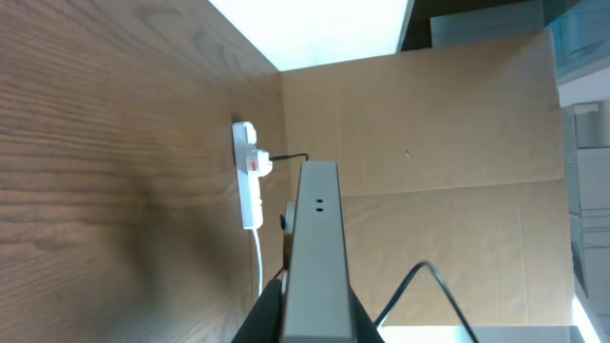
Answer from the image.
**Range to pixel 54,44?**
28.6 cm.

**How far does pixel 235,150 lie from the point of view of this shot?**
66.1 cm.

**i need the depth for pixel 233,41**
71.5 cm.

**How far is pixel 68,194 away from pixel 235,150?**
38.6 cm.

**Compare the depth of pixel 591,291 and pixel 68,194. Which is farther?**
Pixel 591,291.

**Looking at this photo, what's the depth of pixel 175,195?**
44.8 cm.

